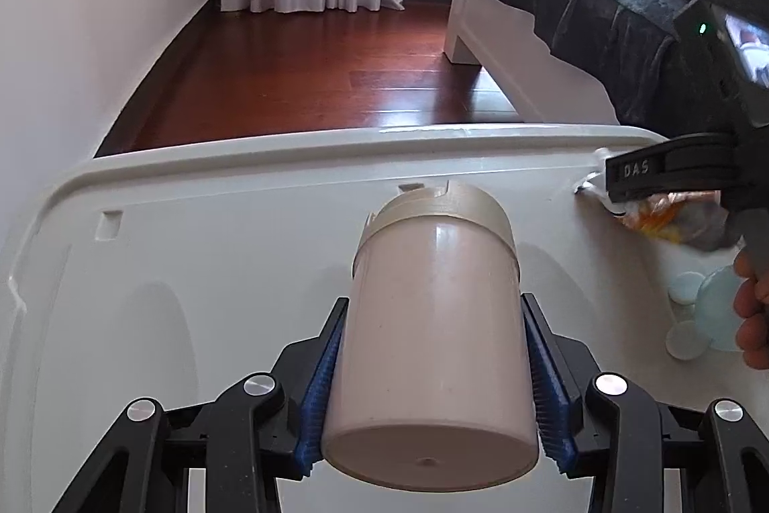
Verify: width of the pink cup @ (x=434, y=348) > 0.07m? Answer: No.
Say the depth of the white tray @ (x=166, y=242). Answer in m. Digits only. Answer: 0.223
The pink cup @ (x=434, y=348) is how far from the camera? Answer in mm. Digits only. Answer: 78
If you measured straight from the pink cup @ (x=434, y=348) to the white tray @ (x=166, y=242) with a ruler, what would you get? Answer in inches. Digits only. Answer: 8.9
